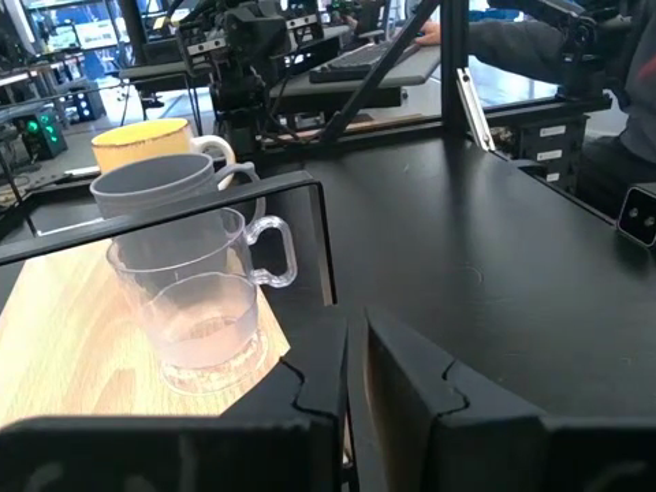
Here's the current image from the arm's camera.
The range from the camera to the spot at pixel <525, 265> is 397 mm.
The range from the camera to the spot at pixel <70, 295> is 346 mm.
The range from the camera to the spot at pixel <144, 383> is 245 mm.
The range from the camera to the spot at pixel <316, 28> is 597 mm.
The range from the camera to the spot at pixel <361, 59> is 1056 mm.
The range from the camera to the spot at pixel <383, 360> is 84 mm.
